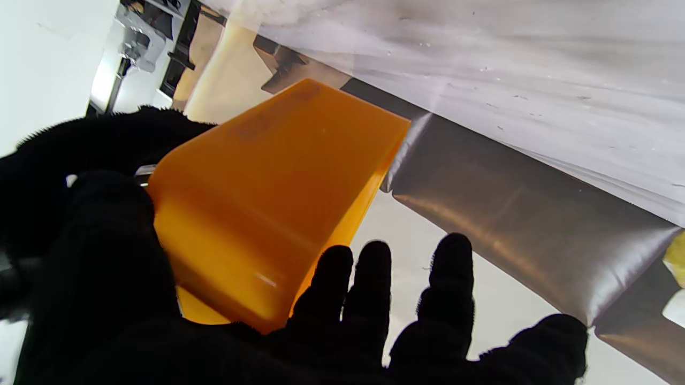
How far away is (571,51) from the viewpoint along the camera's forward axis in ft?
0.500

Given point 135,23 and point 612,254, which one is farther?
point 135,23

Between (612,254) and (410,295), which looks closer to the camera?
(612,254)

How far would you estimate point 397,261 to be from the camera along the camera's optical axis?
58.0 cm

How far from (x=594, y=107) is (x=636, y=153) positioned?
0.272 feet

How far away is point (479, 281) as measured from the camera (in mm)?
513

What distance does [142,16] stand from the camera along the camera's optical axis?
2.336 meters

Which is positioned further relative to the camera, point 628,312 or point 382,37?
point 628,312

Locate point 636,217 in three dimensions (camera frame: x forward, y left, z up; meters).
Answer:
(0.415, -0.429, -0.029)

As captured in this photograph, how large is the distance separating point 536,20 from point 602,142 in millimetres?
177

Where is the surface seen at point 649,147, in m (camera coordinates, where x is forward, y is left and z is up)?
(0.213, -0.231, 0.037)

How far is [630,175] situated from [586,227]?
0.178 metres

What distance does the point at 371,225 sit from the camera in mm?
610

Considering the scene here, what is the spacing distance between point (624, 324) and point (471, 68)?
45.9 centimetres

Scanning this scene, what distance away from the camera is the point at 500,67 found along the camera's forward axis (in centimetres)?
21.7

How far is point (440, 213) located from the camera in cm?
54.8

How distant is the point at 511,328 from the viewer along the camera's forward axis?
1.595 ft

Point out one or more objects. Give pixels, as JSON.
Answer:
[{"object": "box", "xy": [267, 198]}]
